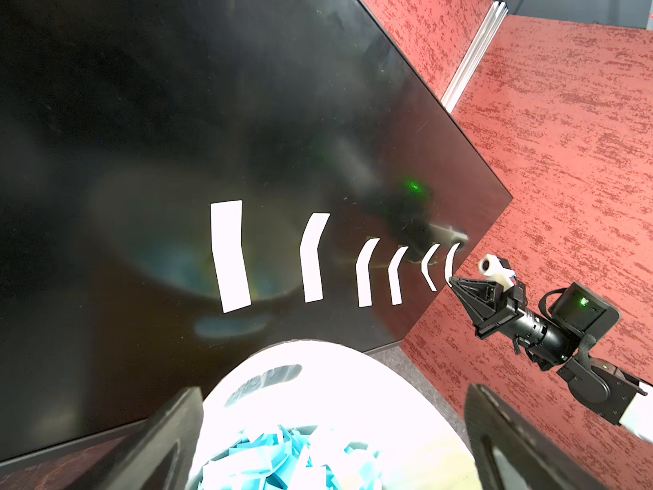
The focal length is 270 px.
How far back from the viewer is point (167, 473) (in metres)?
0.081

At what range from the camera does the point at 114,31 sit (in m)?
0.108

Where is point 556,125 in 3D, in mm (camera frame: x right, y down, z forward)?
(584, -284, 678)

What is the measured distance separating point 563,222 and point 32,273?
0.901 metres

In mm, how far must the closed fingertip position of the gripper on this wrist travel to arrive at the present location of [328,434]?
225

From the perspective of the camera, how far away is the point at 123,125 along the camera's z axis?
0.416 feet

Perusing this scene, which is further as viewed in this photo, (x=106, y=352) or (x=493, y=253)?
(x=493, y=253)

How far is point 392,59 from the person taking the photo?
0.603 ft

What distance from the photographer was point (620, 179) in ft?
1.949

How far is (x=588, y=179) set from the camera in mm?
631

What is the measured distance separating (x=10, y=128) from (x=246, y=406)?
0.825 ft

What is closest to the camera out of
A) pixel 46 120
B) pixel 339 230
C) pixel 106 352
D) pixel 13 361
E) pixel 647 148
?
pixel 46 120

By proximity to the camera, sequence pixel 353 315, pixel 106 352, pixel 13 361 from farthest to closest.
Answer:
1. pixel 353 315
2. pixel 106 352
3. pixel 13 361

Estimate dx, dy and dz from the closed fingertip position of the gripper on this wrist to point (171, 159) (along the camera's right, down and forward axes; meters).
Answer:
(-0.083, -0.092, 0.050)

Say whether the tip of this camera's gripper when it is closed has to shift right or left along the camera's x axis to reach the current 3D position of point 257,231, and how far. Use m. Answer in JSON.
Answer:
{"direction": "left", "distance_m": 0.053}

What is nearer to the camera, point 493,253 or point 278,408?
point 278,408

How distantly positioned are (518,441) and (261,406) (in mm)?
269

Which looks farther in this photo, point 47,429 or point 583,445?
point 583,445

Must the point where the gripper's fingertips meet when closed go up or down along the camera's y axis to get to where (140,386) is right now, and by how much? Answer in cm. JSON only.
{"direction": "down", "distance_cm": 5.8}

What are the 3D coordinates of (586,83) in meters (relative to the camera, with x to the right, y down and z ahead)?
(0.625, -0.362, 0.638)

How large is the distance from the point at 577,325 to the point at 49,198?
585 millimetres

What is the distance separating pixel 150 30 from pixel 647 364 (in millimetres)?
923

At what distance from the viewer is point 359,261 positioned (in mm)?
308

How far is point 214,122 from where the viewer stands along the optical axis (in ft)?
0.480

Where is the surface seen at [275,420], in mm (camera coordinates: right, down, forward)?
(-56, 182, 308)

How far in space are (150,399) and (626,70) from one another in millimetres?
1020

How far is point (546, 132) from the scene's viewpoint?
691 mm
